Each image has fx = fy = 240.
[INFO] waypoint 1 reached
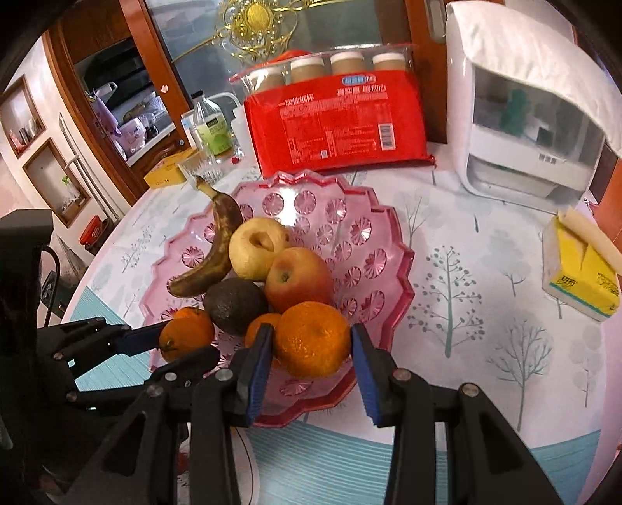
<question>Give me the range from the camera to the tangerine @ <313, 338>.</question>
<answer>10.7 cm</answer>
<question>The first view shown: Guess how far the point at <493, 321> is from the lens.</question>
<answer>18.7 cm</answer>
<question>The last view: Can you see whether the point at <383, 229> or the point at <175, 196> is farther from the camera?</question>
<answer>the point at <175, 196></answer>
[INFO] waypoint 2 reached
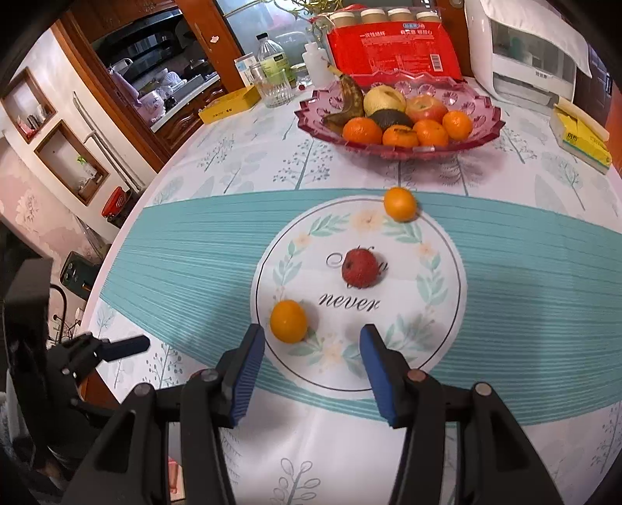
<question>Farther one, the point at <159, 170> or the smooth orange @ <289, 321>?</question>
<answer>the point at <159, 170></answer>
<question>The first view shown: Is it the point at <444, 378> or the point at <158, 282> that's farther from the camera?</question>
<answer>the point at <158, 282></answer>
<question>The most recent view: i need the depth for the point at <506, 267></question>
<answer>16.9 cm</answer>
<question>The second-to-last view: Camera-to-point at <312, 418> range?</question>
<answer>18.2 cm</answer>
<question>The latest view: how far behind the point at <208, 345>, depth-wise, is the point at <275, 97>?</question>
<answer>23.8 cm</answer>
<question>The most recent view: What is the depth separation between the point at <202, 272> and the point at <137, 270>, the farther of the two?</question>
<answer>5.8 cm</answer>
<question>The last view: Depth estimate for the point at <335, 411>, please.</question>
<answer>16.2 cm</answer>
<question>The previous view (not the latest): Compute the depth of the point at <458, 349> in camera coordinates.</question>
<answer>18.5 cm</answer>
